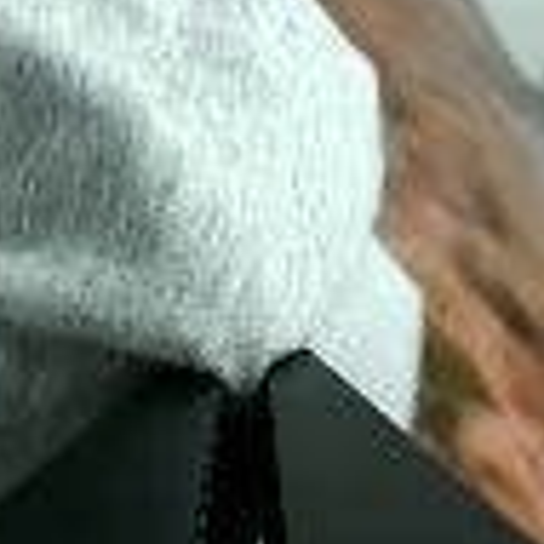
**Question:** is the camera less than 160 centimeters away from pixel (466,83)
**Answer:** yep

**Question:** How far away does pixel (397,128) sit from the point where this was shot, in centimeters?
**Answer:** ~104.6 centimeters

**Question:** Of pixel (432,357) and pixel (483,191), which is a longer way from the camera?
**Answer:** pixel (483,191)

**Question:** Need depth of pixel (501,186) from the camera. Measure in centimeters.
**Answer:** ~111.8 centimeters

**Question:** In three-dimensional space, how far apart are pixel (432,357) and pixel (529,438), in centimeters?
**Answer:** ~9.9 centimeters

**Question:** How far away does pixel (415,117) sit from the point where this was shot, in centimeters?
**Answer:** ~107.3 centimeters

